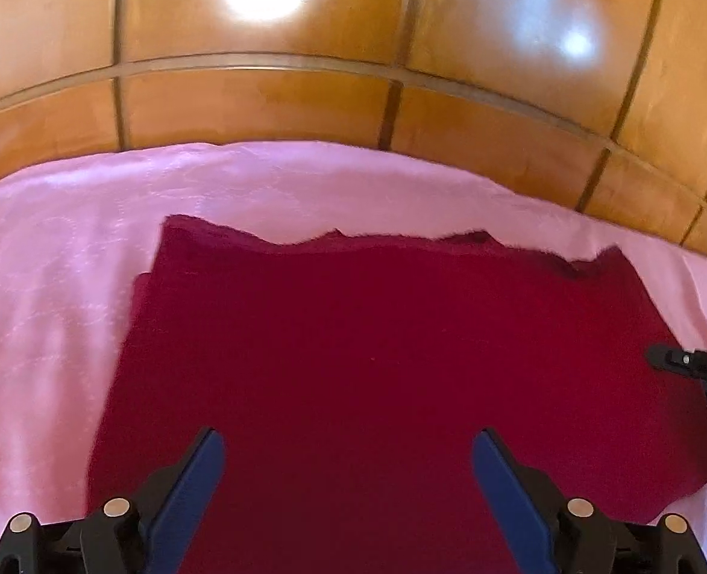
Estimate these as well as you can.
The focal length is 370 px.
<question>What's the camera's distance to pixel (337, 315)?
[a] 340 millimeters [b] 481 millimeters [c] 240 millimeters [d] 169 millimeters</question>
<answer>[c] 240 millimeters</answer>
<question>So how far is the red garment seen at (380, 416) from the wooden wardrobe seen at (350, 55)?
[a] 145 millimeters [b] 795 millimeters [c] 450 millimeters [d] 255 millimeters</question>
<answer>[c] 450 millimeters</answer>
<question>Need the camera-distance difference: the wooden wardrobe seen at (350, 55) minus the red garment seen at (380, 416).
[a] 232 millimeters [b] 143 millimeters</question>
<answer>[a] 232 millimeters</answer>
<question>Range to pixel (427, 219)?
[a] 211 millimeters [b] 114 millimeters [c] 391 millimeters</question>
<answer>[c] 391 millimeters</answer>
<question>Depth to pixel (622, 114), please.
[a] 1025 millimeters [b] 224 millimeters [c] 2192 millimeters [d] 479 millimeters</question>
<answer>[d] 479 millimeters</answer>
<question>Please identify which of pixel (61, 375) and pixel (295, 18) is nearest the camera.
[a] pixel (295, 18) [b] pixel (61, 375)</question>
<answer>[b] pixel (61, 375)</answer>
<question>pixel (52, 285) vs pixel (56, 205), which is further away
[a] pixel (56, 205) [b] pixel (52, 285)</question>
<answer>[a] pixel (56, 205)</answer>
